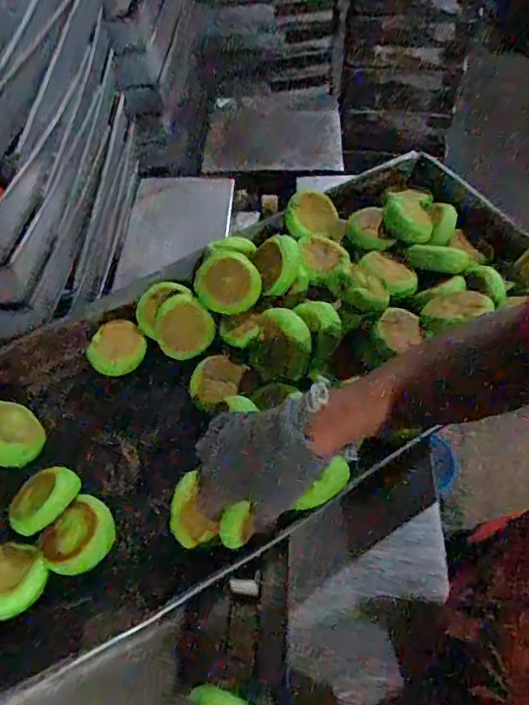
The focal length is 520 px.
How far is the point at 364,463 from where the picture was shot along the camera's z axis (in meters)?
0.576

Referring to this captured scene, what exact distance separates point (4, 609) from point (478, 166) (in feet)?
2.712

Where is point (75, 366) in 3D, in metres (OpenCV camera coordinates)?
(-0.246, 0.019, 0.682)

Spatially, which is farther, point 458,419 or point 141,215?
point 141,215

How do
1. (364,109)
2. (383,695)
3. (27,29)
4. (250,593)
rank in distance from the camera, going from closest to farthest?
(383,695)
(250,593)
(27,29)
(364,109)

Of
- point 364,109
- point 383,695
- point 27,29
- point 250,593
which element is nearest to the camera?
point 383,695

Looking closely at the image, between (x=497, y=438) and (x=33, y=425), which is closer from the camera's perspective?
(x=497, y=438)

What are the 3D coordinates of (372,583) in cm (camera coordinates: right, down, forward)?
(11.3, 24.2, 54.8)

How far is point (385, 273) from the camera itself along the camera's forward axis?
0.703 m

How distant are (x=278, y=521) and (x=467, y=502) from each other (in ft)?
0.680

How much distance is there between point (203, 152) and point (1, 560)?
0.895 meters

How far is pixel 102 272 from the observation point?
761mm

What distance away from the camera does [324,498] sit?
0.536 metres

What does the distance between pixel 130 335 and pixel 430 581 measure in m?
0.458

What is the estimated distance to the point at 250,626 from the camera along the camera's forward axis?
0.519 meters

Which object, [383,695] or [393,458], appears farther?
[393,458]

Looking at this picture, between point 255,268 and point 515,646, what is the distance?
48.6 centimetres

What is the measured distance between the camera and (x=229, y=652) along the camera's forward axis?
50.4 cm

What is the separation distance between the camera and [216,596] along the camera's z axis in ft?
1.768

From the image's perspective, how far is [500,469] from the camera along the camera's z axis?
556mm

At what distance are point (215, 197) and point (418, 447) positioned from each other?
21.40 inches

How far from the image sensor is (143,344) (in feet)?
2.239

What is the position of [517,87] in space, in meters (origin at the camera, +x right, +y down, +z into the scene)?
(0.290, -0.304, 0.600)
